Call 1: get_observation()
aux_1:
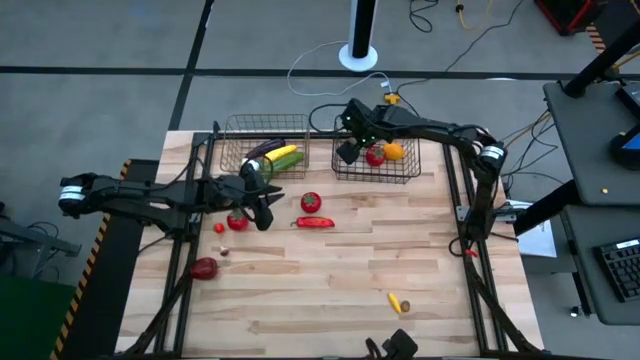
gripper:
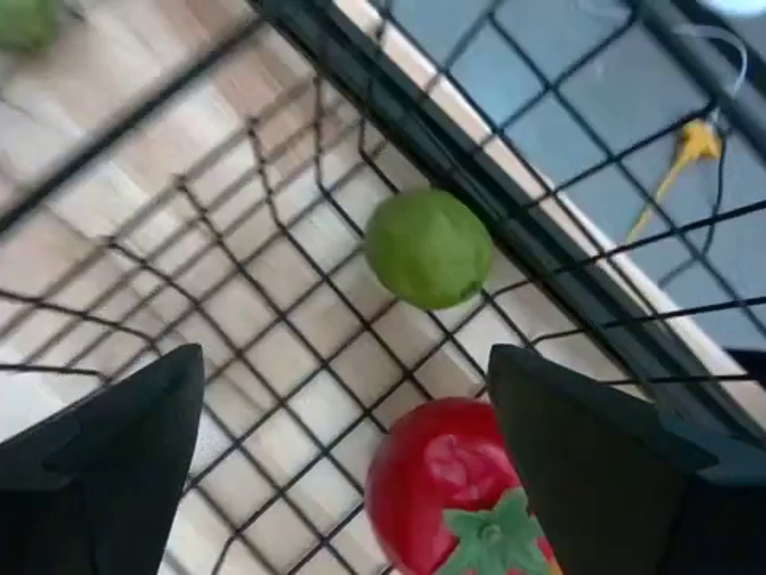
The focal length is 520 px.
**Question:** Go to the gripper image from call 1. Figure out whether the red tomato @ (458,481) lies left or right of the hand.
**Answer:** Right

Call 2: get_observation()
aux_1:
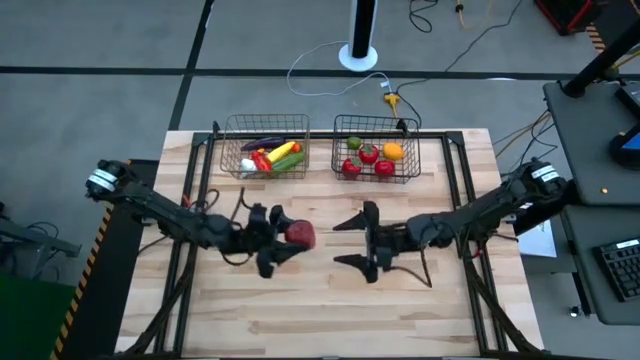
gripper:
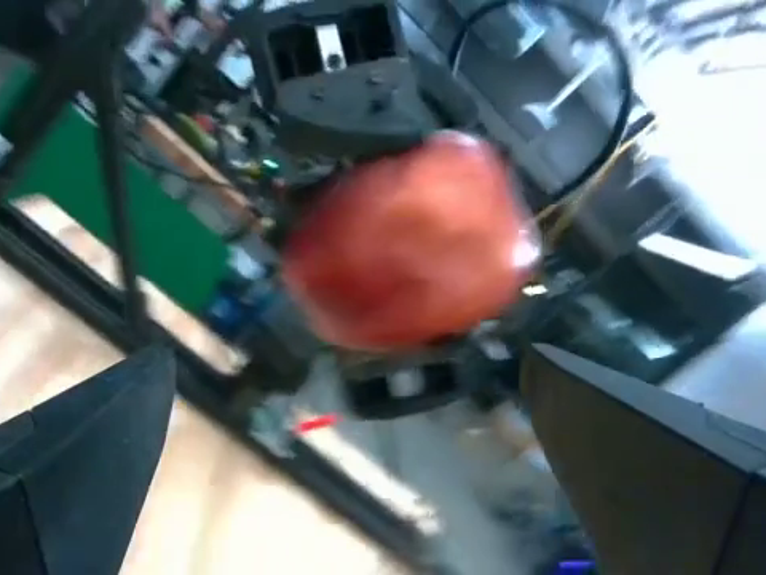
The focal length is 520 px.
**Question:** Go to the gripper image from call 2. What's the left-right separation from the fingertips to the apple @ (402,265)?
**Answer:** 15mm right

